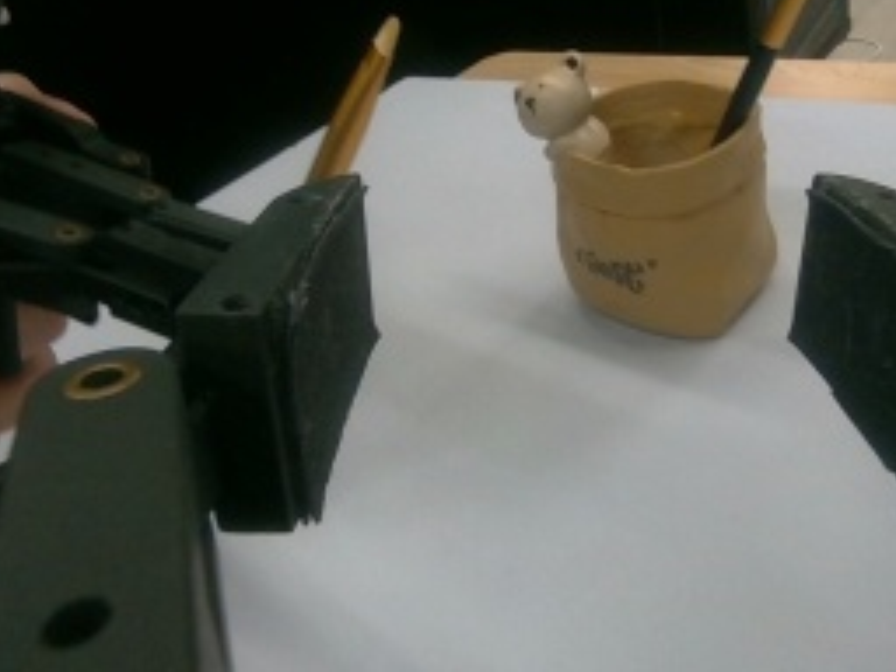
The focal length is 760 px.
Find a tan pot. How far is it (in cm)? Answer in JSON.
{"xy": [659, 229], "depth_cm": 26.0}
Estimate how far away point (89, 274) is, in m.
0.17
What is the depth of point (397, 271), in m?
0.39
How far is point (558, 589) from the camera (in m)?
0.22
